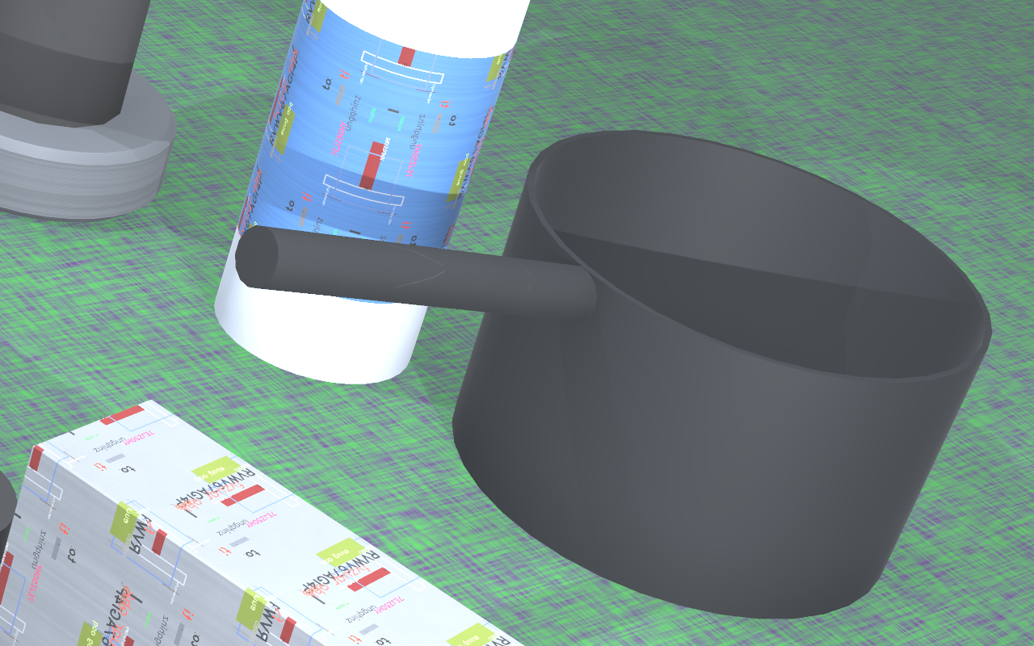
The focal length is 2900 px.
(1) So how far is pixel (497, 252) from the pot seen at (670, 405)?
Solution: Approximately 0.28 metres.
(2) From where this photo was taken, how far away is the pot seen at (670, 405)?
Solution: Approximately 1.11 metres.
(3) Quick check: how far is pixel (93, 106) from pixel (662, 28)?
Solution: Approximately 0.52 metres.
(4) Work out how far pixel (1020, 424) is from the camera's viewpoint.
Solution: Approximately 1.39 metres.
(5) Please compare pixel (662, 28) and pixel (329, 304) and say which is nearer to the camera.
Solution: Pixel (329, 304).
